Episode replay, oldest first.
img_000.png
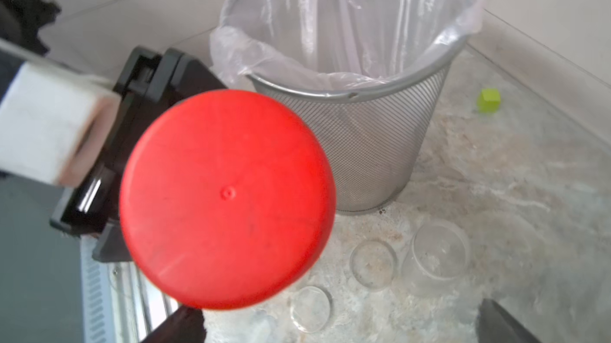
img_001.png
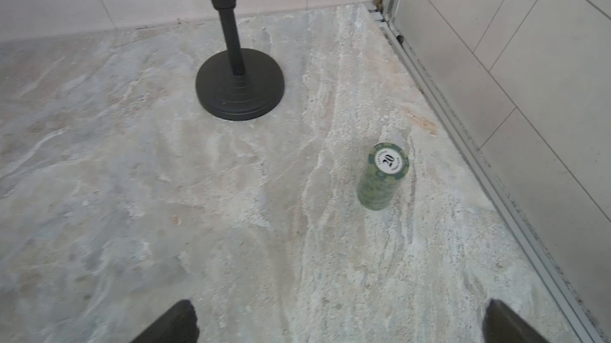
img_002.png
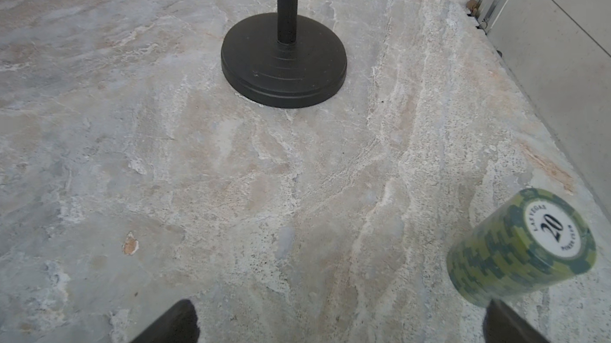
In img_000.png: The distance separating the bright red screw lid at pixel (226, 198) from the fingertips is 5 centimeters.
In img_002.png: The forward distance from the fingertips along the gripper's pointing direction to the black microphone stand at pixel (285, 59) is 19 centimeters.
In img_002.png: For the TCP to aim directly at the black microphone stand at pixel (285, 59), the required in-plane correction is 4 centimeters left and 4 centimeters up.
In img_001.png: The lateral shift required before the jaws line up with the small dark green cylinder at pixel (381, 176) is 4 centimeters right.
